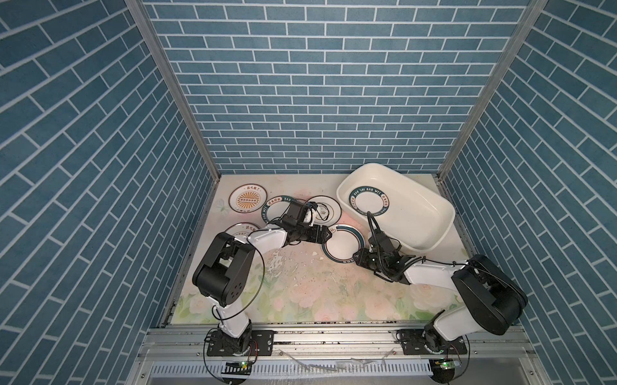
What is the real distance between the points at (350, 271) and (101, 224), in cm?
77.3
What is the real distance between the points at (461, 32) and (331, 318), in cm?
104.7
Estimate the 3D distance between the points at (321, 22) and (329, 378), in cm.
109.2
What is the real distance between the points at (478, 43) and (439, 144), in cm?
42.9
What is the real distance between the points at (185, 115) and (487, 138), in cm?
122.8
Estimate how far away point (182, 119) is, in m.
0.980
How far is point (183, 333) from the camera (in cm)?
77.9
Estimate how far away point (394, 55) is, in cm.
83.0
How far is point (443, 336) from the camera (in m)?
0.630
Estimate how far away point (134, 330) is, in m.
0.714
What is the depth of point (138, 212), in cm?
73.0
